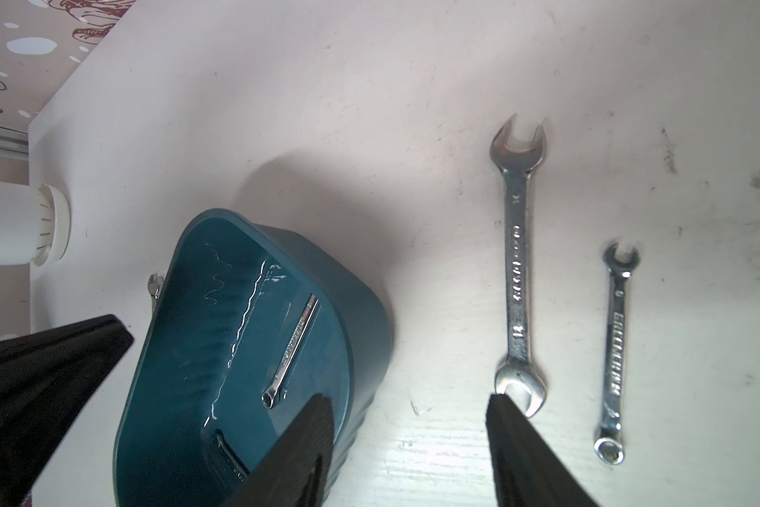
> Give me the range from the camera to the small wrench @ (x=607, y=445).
0.146 meters from the camera.
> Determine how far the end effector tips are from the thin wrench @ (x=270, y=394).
It measures 0.194 meters.
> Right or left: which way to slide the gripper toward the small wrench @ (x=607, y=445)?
I'd say right.
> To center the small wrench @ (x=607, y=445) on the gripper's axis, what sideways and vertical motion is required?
It's 0.098 meters to the right and 0.062 meters down.
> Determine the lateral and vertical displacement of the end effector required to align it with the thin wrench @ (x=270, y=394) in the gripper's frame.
The sideways and vertical offset from the gripper's axis to the thin wrench @ (x=270, y=394) is 0.111 meters to the left and 0.124 meters down.
